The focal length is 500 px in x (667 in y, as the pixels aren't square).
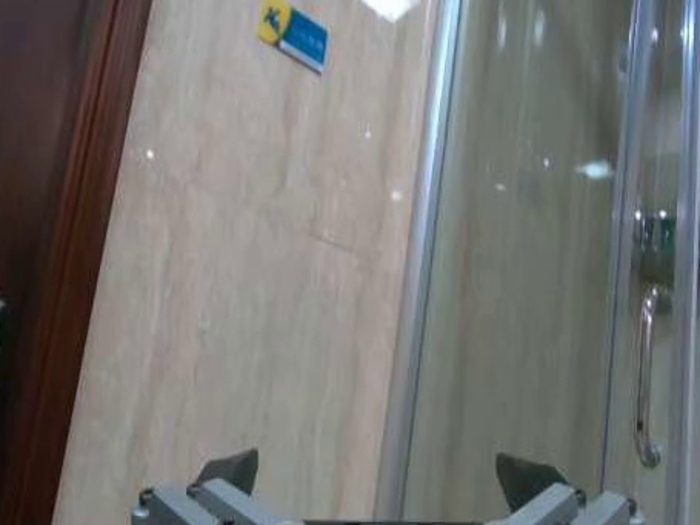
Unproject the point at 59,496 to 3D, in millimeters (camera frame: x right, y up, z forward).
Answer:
(-361, -218, 614)

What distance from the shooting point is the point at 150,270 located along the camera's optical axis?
69.1 centimetres

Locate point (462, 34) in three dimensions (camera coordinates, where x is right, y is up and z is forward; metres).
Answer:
(0.215, 0.325, 0.984)

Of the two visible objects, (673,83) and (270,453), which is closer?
(673,83)

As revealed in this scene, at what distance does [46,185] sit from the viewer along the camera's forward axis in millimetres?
685

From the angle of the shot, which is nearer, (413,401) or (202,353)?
(202,353)

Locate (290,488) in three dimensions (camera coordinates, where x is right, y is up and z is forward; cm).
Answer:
(-9.3, -26.3, 76.7)

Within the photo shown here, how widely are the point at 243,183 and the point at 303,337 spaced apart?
0.657 feet

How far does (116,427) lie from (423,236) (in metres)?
0.544

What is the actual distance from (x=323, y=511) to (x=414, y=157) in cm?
49.4

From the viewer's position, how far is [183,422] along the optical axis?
0.696 metres

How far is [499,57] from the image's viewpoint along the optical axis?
1048 millimetres

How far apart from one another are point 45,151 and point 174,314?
0.252 meters

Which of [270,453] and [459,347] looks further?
[459,347]

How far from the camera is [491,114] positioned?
1.036m

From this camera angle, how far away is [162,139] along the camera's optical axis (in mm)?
711

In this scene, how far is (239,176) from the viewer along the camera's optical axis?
0.764 m

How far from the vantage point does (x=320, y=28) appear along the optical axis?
85.3 centimetres

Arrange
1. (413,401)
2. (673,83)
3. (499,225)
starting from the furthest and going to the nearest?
(499,225) > (413,401) > (673,83)

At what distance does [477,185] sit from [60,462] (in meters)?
0.774

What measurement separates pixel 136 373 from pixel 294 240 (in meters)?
0.275

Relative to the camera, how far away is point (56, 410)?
60.8 cm

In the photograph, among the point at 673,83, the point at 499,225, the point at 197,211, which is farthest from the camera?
the point at 499,225
